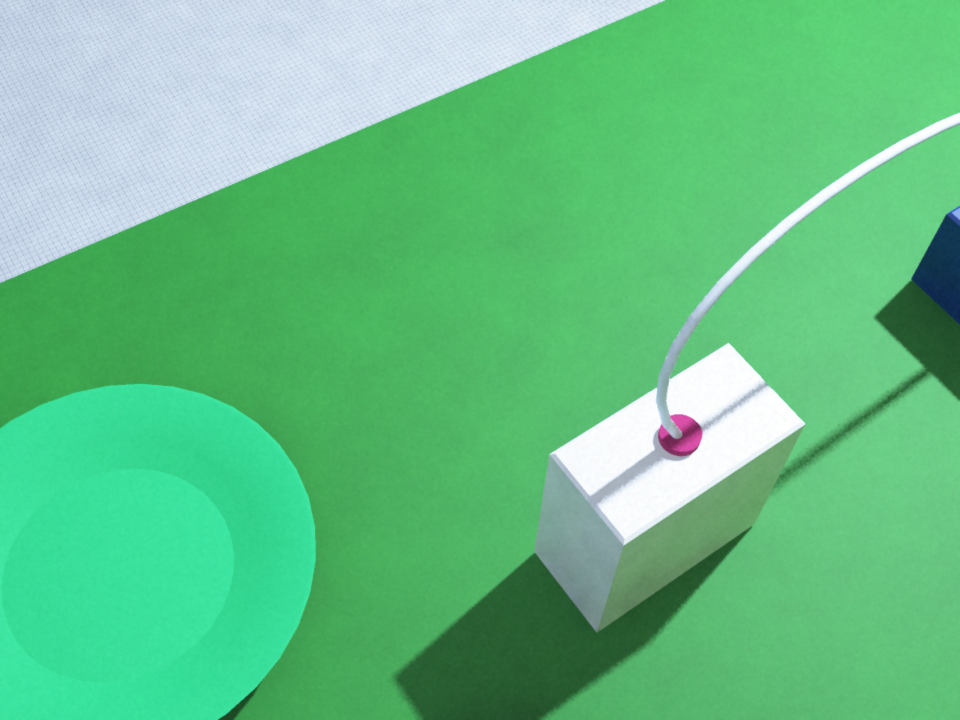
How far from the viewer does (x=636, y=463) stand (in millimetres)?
625

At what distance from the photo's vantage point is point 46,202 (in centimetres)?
190.4

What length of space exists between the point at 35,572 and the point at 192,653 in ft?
0.352

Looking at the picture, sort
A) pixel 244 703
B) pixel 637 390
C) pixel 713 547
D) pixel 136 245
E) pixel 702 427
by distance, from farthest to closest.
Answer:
1. pixel 136 245
2. pixel 637 390
3. pixel 713 547
4. pixel 244 703
5. pixel 702 427

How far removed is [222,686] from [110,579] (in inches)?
3.92

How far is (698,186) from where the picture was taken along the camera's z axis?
888mm

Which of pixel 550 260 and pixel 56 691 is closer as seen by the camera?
pixel 56 691

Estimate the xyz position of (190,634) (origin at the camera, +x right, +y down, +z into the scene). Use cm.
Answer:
(-16.3, 15.4, 69.7)

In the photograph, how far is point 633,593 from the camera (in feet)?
2.261

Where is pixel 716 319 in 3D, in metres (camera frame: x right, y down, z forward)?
(0.158, -0.027, 0.826)

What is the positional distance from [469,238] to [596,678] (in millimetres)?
317

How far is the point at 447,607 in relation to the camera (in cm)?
71.4

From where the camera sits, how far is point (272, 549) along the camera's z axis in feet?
2.351

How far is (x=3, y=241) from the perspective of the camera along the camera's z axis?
186.2cm

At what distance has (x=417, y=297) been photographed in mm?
830

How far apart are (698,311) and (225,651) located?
329 millimetres

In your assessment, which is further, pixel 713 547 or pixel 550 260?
pixel 550 260
